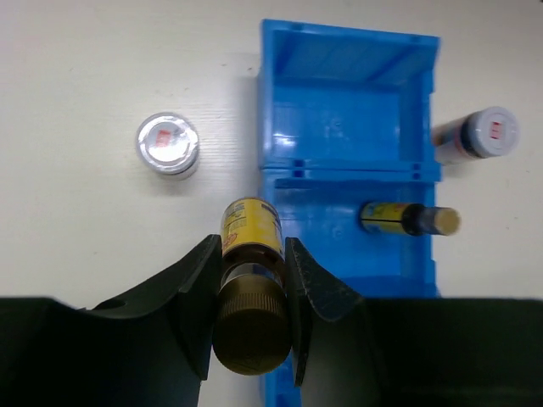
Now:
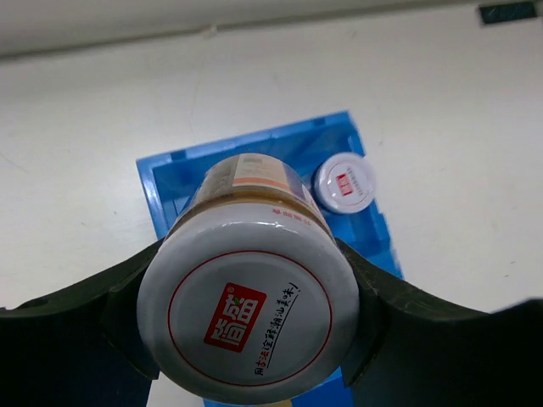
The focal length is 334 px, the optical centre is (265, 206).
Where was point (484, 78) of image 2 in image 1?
[526, 51]
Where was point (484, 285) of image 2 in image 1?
[483, 230]
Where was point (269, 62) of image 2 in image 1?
out of view
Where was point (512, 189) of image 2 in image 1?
[527, 155]
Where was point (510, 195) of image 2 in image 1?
[523, 159]
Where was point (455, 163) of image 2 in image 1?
hidden
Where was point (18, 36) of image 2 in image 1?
out of view
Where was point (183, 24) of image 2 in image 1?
out of view
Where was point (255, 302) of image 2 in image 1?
moved
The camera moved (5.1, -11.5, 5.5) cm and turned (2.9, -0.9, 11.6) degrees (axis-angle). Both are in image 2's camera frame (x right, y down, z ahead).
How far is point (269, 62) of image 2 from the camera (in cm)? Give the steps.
Match in image 1: out of view, so can't triangulate
Depth by eye ≈ 43.1 cm
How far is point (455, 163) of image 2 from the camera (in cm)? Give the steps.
Match in image 1: hidden, so can't triangulate
Depth by eye ≈ 45.8 cm
